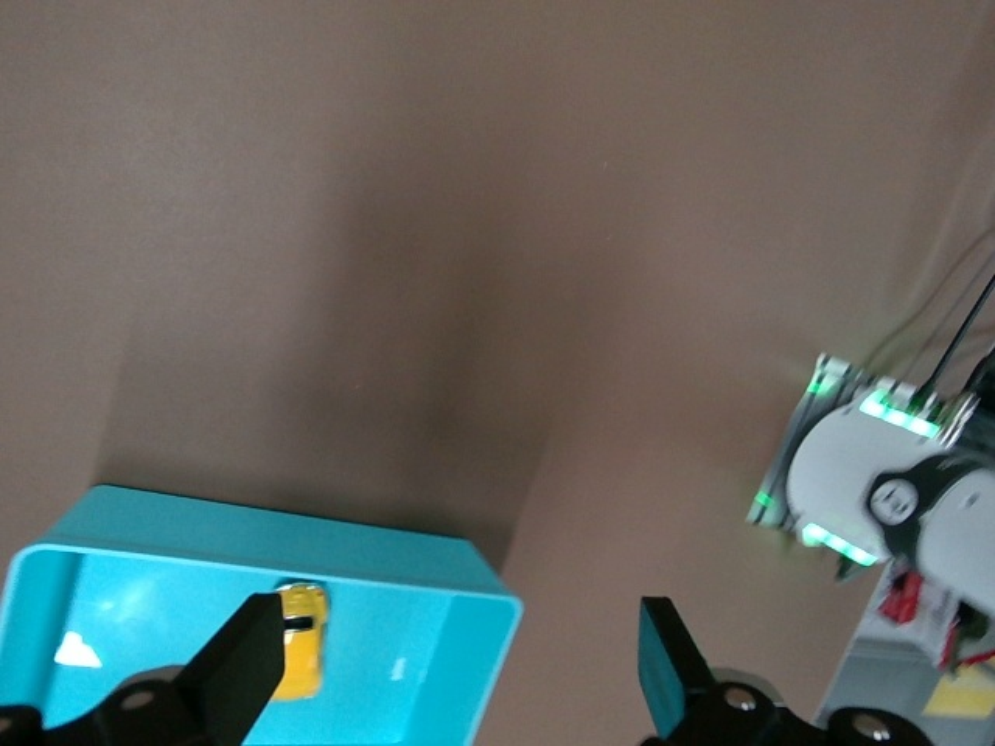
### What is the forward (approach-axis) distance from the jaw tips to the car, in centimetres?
about 30.7 centimetres

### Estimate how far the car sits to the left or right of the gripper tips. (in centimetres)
left 14.9 centimetres

